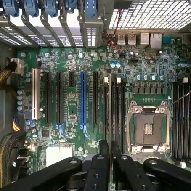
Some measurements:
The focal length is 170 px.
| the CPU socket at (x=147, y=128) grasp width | 0.077 metres |
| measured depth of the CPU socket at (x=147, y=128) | 0.296 metres |
